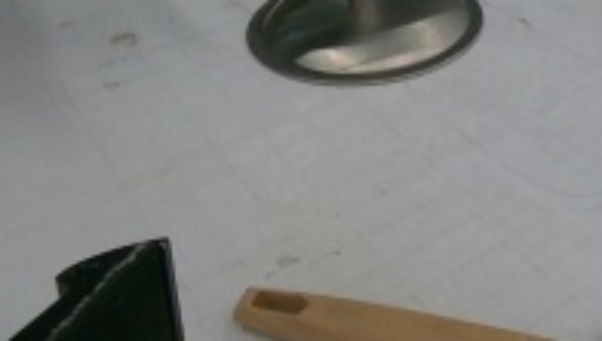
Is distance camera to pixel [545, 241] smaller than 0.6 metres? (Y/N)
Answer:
Y
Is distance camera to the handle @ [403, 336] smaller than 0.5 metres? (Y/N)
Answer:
Y
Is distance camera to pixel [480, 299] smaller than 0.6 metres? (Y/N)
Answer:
Y
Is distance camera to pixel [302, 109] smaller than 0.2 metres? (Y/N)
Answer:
N
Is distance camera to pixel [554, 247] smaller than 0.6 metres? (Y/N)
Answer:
Y
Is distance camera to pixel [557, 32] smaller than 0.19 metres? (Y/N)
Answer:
N
